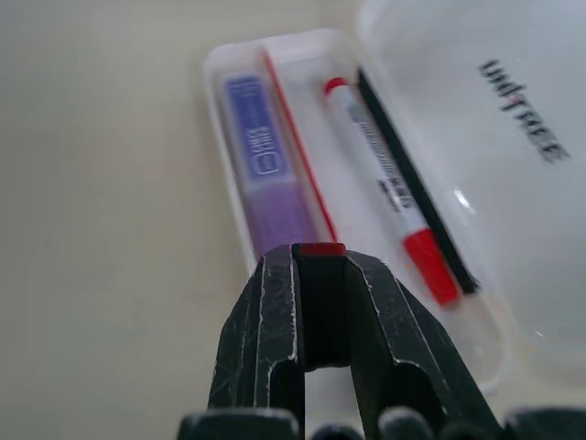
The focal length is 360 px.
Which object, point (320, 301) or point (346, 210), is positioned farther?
point (346, 210)

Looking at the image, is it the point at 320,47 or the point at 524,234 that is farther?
the point at 320,47

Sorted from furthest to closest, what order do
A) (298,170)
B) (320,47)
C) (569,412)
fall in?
(320,47), (298,170), (569,412)

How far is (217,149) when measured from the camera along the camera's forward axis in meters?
0.189

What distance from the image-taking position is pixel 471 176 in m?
0.160

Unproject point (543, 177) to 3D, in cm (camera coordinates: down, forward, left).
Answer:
(-1.6, 13.8, -9.7)

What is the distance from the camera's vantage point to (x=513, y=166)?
0.481 ft

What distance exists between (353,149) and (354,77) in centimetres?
5.1

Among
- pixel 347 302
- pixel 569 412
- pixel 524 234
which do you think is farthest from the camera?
pixel 524 234

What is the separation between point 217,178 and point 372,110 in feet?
0.291

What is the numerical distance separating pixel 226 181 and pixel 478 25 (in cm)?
13.6

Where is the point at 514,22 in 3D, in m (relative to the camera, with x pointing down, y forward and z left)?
(-0.082, 0.148, -0.092)

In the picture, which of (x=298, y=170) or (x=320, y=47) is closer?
(x=298, y=170)

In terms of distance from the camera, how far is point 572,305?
12.9cm

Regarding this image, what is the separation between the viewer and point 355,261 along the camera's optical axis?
82 mm

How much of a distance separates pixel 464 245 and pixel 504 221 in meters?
0.019

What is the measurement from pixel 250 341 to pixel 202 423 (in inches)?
0.58

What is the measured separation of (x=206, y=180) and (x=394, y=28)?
0.420 feet

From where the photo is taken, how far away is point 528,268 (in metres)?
0.141

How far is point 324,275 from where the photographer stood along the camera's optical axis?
0.084 metres

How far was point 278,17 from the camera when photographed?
235mm

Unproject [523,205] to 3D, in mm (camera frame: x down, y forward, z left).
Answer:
(-6, 143, -93)

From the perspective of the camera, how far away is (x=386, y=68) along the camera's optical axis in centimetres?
19.5
